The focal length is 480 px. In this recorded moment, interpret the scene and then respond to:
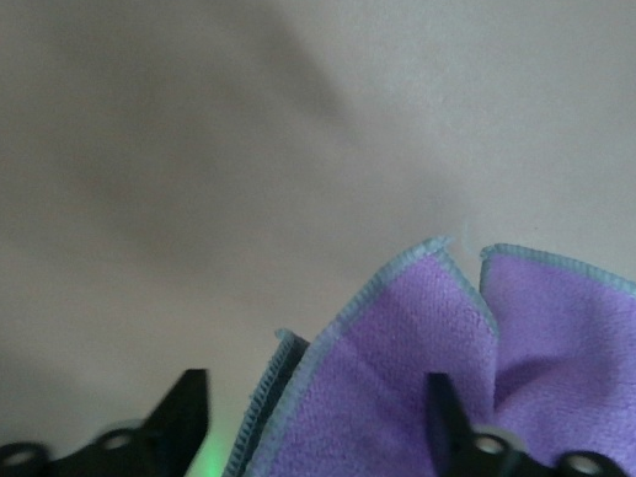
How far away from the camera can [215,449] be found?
0.692 metres

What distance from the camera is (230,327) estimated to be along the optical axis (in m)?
0.544

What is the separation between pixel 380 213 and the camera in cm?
47.5

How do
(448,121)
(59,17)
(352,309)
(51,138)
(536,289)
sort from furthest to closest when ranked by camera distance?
1. (448,121)
2. (51,138)
3. (59,17)
4. (536,289)
5. (352,309)

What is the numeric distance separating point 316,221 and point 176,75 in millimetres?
184

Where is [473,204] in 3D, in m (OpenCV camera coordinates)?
(0.161, -0.035, 0.485)

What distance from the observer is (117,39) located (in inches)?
13.64

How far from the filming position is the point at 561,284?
17.0cm

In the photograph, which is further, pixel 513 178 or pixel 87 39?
pixel 513 178

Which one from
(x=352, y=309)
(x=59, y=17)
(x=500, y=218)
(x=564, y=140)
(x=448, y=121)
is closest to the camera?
(x=352, y=309)

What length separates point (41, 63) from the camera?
350 millimetres

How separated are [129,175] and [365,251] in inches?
9.43

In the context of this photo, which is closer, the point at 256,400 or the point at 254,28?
the point at 256,400

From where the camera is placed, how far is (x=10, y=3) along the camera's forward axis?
32.4 cm

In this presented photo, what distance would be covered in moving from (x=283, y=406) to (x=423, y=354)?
48mm

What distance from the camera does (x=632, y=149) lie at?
46.9 centimetres

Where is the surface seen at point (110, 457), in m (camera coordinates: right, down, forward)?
(-0.046, 0.049, 0.109)

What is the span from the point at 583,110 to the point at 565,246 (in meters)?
0.177

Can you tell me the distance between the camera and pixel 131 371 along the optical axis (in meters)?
0.563

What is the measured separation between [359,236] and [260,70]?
0.196m

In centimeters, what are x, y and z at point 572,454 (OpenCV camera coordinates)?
(5.7, 4.8, 10.3)

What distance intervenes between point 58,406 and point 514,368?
0.577 m

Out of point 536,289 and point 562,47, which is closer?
point 536,289
